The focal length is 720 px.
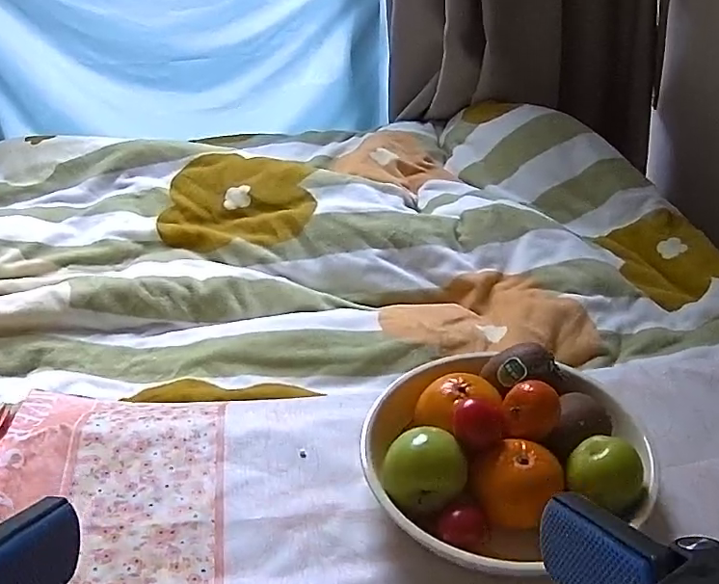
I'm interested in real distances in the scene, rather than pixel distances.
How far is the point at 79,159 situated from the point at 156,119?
0.375 meters

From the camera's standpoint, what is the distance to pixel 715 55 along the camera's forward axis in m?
1.270

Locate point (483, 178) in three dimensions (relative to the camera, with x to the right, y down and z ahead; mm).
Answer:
(228, -209, 1302)

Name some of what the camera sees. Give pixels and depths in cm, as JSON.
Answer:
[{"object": "bed", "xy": [128, 269], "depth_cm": 100.7}, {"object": "cloth", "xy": [302, 539], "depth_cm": 42.8}, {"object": "bowl", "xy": [379, 491], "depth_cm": 41.8}]

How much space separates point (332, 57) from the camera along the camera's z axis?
160.7 cm

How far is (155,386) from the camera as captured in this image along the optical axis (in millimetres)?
830

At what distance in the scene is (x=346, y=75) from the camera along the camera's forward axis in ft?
5.350

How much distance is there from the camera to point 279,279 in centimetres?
98.5

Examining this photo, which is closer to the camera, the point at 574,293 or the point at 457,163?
the point at 574,293

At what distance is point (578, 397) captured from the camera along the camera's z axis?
0.480m

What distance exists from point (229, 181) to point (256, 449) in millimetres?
730

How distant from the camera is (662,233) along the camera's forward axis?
108.3 cm

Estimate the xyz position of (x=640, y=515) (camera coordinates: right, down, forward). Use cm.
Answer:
(17.4, 13.3, 40.3)

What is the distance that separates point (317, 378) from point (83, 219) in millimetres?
550

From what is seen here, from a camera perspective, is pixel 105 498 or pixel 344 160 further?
pixel 344 160

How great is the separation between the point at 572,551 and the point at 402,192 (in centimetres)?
106.3

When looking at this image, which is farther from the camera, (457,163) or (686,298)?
(457,163)

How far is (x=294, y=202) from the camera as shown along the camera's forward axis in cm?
109.2
